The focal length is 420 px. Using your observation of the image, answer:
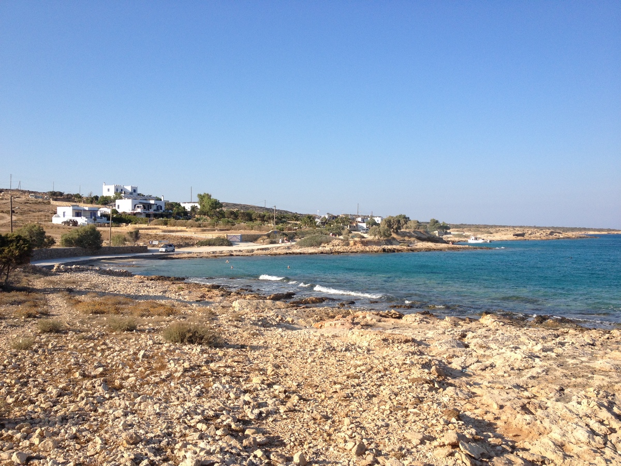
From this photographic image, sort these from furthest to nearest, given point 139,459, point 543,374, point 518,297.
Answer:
point 518,297
point 543,374
point 139,459

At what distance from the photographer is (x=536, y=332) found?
15375mm

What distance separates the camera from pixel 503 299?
82.7ft

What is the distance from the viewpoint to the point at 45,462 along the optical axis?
16.5 ft

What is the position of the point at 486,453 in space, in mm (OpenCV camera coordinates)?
(2431, 3054, 5789)

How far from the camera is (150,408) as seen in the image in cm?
677

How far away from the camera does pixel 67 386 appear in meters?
7.52

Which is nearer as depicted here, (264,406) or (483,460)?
(483,460)

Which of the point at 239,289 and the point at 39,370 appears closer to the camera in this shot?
the point at 39,370

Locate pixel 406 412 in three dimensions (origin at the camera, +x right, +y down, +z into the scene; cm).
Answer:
(163, 304, 710)

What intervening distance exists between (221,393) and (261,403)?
87 cm

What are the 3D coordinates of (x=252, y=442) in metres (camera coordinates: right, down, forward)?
(-0.81, 2.91, 5.81)

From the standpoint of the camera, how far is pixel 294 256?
198 ft

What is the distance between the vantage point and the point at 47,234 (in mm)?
59875

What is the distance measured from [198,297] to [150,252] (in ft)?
122

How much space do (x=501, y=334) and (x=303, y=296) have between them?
42.2 feet

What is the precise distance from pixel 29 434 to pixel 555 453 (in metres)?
7.31

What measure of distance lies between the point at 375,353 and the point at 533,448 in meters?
5.41

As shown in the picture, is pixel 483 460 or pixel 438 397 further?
pixel 438 397

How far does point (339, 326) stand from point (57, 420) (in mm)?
10668

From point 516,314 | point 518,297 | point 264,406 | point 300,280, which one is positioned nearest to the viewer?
point 264,406

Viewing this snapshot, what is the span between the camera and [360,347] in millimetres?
11891

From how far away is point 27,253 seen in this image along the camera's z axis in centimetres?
2141
